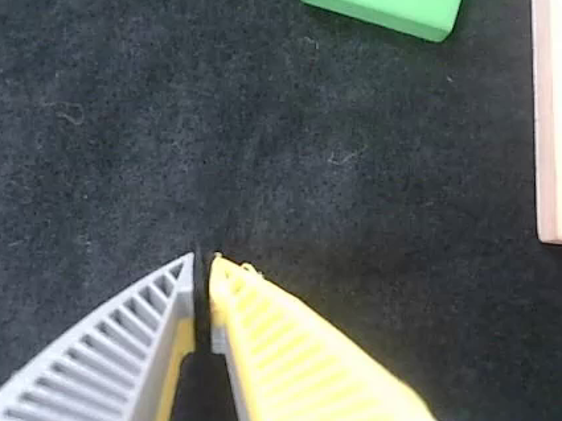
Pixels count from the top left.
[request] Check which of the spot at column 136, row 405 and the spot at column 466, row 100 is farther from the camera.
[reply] spot at column 466, row 100
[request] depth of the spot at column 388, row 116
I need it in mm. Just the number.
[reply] 142
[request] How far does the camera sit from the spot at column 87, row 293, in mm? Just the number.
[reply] 135
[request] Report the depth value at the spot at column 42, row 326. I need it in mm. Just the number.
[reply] 134
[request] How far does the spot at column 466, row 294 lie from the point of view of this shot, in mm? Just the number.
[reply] 142
